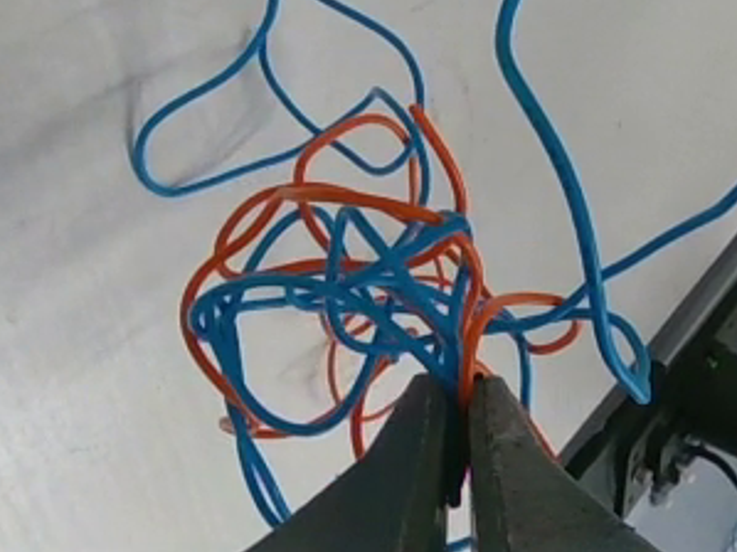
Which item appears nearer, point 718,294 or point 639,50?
point 639,50

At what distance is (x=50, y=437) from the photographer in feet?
0.706

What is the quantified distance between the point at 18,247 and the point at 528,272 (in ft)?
0.740

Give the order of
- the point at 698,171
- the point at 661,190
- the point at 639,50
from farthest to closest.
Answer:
the point at 698,171 > the point at 661,190 > the point at 639,50

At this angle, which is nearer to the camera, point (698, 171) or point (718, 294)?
point (698, 171)

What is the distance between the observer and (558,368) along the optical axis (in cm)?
44.3

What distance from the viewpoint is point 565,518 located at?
0.087 metres

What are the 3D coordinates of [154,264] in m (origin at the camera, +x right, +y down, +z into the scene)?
(-0.047, -0.002, 0.221)

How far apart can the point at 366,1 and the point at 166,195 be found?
7.3cm

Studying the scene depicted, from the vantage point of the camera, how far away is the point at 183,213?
22.2 centimetres

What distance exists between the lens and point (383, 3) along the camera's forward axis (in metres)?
0.251

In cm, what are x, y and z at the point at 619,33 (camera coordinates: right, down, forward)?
(9.7, -9.4, 36.7)

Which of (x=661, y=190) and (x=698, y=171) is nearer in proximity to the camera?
(x=661, y=190)

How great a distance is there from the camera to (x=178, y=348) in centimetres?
23.7

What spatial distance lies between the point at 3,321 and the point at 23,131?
0.125ft

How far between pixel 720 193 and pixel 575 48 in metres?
0.246

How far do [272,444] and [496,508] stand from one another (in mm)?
202

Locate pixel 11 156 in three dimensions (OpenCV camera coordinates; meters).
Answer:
(-0.065, -0.022, 0.184)

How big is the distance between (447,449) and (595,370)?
1.259 ft

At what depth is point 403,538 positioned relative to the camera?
3.28 inches

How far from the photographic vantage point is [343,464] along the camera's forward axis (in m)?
0.317

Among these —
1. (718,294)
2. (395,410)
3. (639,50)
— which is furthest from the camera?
(718,294)

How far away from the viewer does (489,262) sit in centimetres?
34.9
